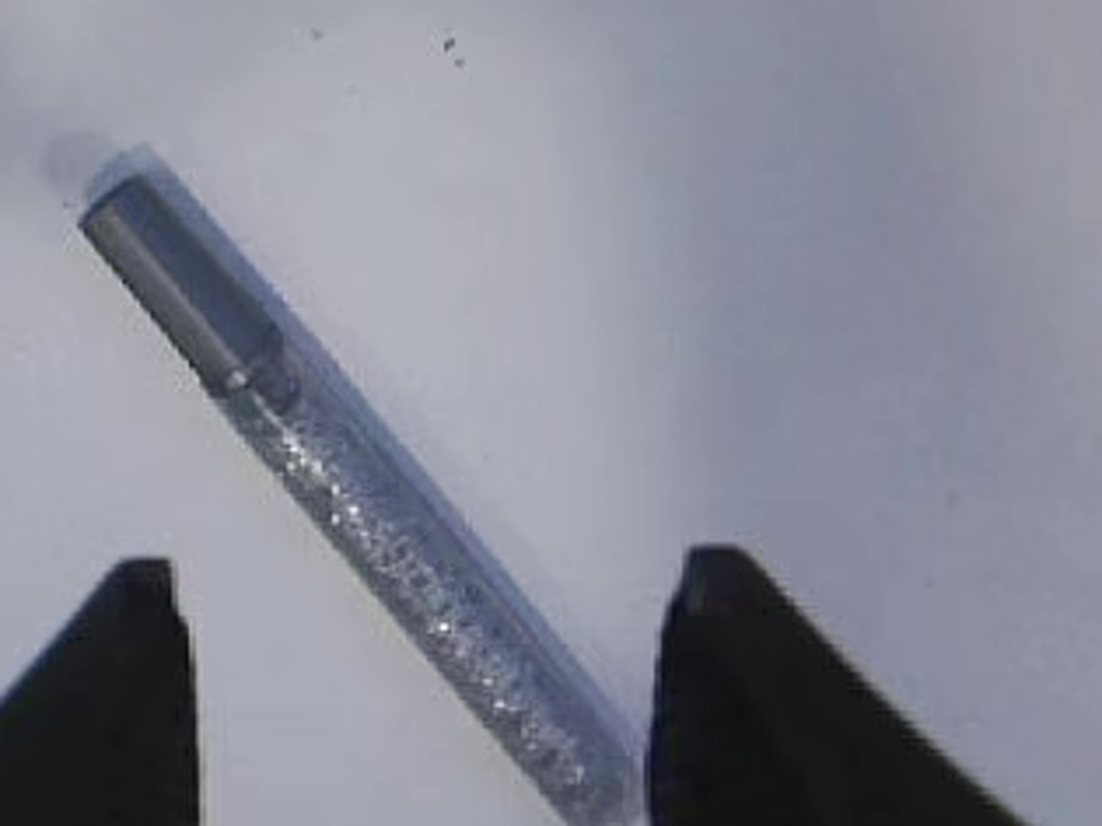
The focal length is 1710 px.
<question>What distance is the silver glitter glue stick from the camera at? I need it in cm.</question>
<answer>25.2</answer>
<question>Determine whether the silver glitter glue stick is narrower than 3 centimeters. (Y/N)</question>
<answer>Y</answer>
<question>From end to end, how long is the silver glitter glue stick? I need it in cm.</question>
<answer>13.8</answer>
